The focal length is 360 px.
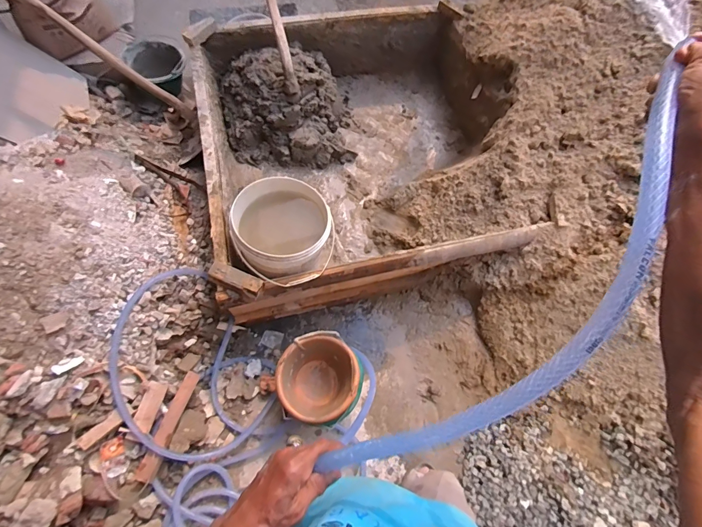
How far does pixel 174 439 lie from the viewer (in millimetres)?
1091

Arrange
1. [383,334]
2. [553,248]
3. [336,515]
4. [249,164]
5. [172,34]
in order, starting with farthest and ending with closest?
[172,34]
[249,164]
[383,334]
[553,248]
[336,515]

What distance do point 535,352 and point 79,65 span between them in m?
2.157

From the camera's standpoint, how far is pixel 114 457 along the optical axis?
1.056 m

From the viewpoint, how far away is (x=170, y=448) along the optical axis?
42.45 inches

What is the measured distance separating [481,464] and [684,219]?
3.674ft

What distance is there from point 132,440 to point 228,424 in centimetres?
27.2

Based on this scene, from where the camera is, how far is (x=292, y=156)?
157.2 cm

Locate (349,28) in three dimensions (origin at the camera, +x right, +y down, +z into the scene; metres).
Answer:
(-0.005, -1.035, 1.588)

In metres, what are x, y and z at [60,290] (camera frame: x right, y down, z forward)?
(-0.836, 0.078, 1.038)

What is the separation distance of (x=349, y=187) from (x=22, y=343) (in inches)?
47.05

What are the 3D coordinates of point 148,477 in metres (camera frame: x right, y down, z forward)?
(-0.583, 0.618, 1.040)

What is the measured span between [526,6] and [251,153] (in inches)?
49.62

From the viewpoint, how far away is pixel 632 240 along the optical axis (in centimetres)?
30.3

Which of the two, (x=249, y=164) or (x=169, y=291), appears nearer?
(x=169, y=291)

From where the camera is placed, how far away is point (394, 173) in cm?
162.9

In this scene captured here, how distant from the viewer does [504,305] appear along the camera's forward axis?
50.65 inches

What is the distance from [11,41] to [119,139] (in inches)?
17.19

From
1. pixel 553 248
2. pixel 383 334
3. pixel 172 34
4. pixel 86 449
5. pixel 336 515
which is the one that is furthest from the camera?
pixel 172 34

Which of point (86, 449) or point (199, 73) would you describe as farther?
point (199, 73)

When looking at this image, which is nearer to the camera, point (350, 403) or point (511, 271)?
point (350, 403)

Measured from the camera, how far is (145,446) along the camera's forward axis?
1.072 meters

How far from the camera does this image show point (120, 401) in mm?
1057
